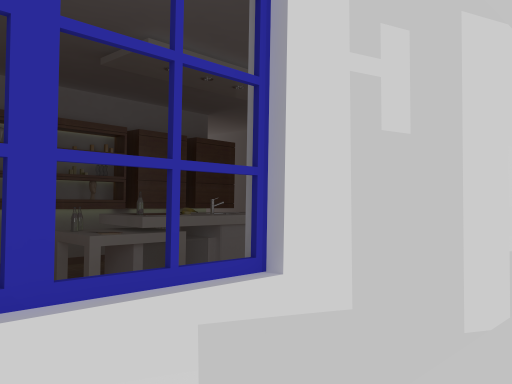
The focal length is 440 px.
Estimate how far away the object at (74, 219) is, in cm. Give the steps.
Endpoints: (74, 207), (74, 231)
True span ≈ 22.5 cm
Apparent span = 231 - 207 = 24 px
Depth = focal length × true span / apparent span = 440 × 22.5 / 24 = 412.5 cm
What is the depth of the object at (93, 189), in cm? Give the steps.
Endpoints: (92, 180), (92, 199)
True span ≈ 26.6 cm
Apparent span = 199 - 180 = 19 px
Depth = focal length × true span / apparent span = 440 × 26.6 / 19 = 616.0 cm
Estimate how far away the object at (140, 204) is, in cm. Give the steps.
Endpoints: (140, 192), (140, 214)
True span ≈ 22.9 cm
Apparent span = 214 - 192 = 22 px
Depth = focal length × true span / apparent span = 440 × 22.9 / 22 = 458.0 cm
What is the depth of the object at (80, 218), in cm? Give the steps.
Endpoints: (80, 207), (80, 230)
True span ≈ 22.7 cm
Apparent span = 230 - 207 = 23 px
Depth = focal length × true span / apparent span = 440 × 22.7 / 23 = 434.3 cm
